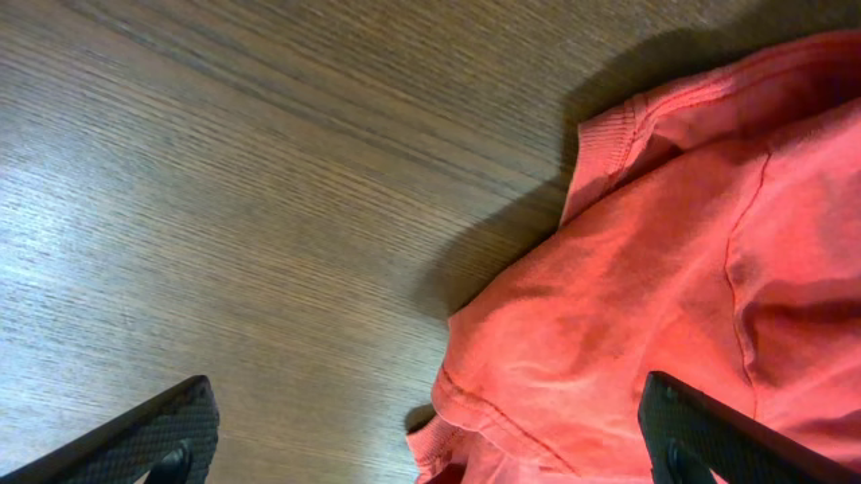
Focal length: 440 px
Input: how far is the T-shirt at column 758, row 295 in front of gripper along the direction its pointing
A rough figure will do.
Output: Roughly 9 centimetres.
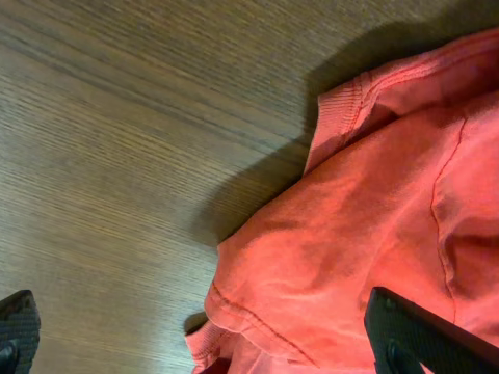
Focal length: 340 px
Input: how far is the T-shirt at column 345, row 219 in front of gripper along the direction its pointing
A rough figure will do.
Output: Roughly 8 centimetres.
